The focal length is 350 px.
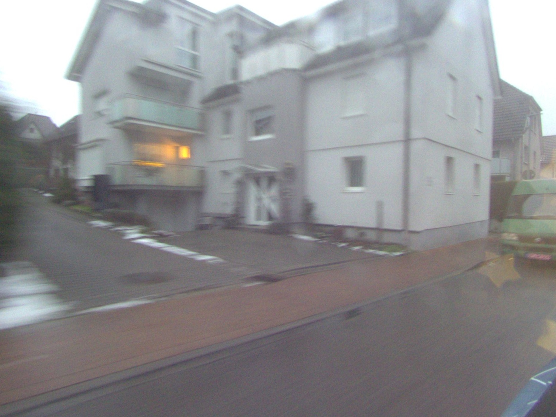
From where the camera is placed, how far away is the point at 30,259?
6622mm

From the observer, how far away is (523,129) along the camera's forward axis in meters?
24.6

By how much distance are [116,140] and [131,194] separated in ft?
9.65

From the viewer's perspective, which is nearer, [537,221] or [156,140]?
[537,221]

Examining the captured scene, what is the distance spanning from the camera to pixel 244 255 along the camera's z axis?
28.9 ft

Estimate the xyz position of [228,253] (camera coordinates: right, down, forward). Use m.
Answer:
(-1.30, 1.11, 9.06)

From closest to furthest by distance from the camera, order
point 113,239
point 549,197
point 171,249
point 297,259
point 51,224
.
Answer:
1. point 297,259
2. point 171,249
3. point 113,239
4. point 549,197
5. point 51,224

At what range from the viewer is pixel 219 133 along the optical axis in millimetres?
17643

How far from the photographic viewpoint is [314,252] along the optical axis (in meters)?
9.48

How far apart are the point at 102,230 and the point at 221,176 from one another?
7.00 m

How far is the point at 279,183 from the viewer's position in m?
13.6

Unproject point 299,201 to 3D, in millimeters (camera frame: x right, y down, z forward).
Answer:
(818, -244, 13678)

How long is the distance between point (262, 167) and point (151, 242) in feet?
16.0

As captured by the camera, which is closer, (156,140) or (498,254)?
(498,254)

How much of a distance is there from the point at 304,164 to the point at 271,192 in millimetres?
1689

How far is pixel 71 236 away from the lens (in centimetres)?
973

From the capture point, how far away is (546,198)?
11.0 metres

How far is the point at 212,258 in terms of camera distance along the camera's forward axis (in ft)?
27.2

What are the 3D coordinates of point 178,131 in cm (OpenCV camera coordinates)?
(-498, -371, 1727)

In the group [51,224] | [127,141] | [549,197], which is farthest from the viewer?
[127,141]

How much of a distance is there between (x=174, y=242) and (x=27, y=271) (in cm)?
448

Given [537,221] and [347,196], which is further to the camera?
[347,196]

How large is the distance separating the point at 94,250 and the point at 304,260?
4967 millimetres
